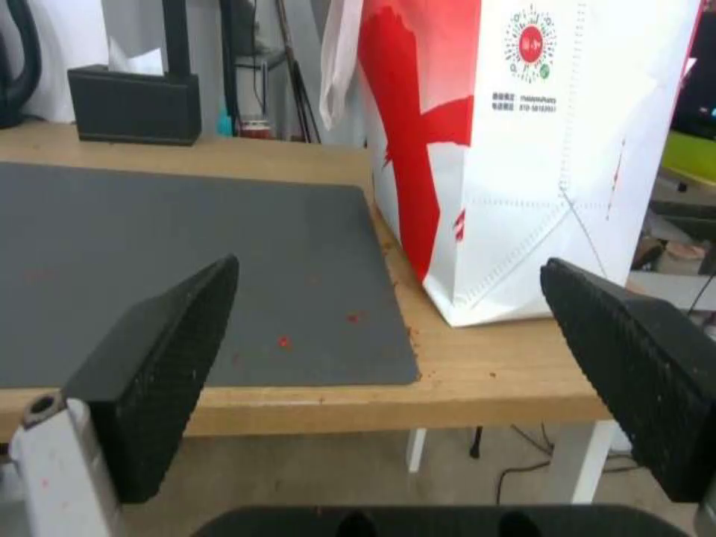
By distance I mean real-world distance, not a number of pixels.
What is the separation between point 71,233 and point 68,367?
0.211 metres

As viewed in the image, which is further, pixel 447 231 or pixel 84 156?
pixel 84 156

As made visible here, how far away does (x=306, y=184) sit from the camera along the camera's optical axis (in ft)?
2.095

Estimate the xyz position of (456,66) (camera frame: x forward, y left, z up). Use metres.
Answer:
(0.296, -0.079, 0.123)

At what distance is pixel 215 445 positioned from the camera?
1.192 m

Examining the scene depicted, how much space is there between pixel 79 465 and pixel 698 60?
58.87 inches

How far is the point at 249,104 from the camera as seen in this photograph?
1.890 metres

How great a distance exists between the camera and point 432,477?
1.196 metres

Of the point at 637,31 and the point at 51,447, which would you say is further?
the point at 637,31

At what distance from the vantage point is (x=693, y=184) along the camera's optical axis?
110.1 cm

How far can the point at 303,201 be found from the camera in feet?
1.872

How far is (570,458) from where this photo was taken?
1.282 ft

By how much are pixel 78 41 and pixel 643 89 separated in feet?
3.144

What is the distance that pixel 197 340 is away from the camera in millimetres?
94

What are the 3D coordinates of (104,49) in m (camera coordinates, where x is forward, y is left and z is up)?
(0.757, 0.531, 0.343)

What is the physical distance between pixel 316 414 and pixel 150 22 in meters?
0.934

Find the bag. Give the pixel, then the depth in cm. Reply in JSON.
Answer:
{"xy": [523, 150], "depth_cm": 30.9}

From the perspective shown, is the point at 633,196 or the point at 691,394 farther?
the point at 633,196
